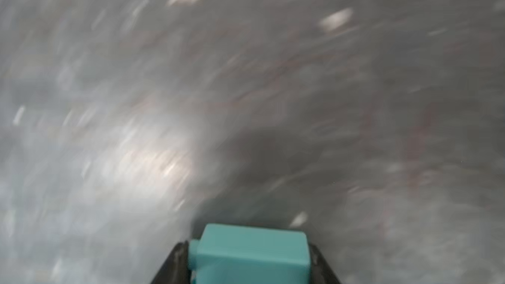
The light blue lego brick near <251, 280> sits 1.5cm from the gripper's fingertips.
